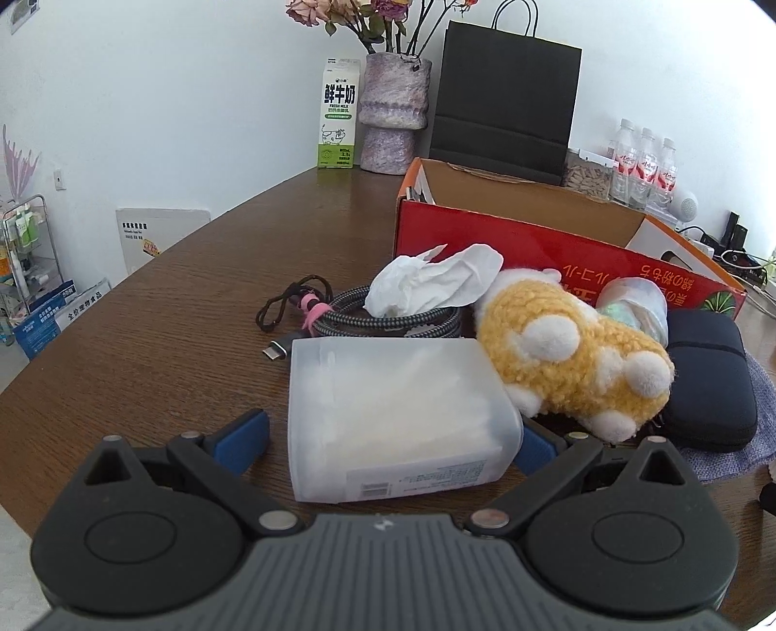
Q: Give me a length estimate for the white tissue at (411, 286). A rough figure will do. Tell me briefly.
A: Roughly 0.07m.
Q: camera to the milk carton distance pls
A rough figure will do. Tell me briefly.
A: About 0.57m from the camera.
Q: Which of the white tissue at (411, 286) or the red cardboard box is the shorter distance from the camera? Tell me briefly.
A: Closer: the white tissue
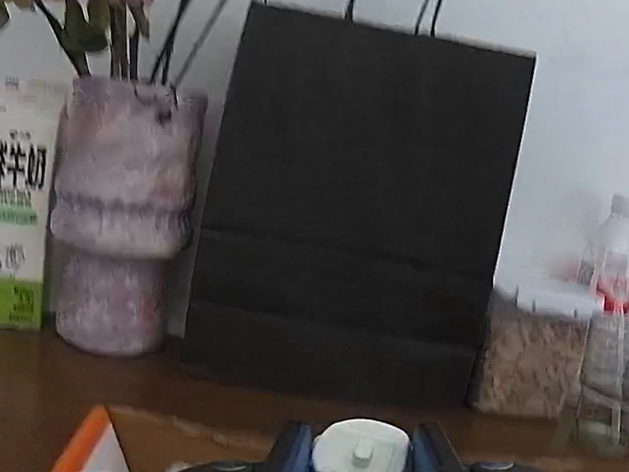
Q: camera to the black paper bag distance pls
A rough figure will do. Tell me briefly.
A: About 0.52m from the camera.
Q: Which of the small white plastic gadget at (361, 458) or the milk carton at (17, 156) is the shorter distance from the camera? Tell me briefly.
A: Closer: the small white plastic gadget
